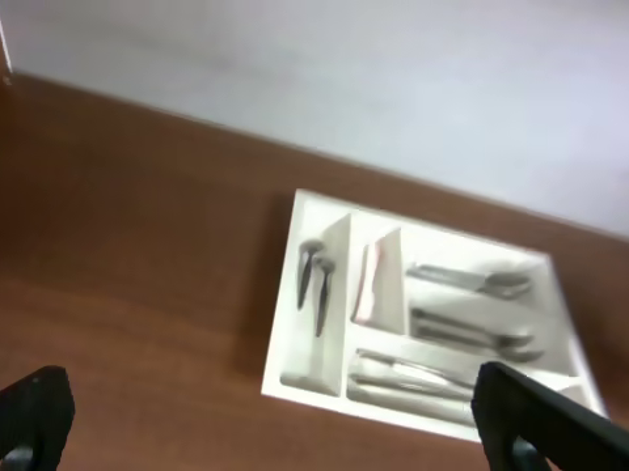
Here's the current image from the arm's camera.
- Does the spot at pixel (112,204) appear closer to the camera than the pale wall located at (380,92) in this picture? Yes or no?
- Yes.
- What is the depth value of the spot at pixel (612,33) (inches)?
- 25.6 in.
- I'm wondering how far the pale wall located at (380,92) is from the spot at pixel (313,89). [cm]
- 11.4 cm.
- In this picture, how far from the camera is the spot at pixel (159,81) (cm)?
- 74.7 cm.
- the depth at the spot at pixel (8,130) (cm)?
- 64.8 cm.
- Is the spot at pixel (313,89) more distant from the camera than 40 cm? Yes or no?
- Yes.
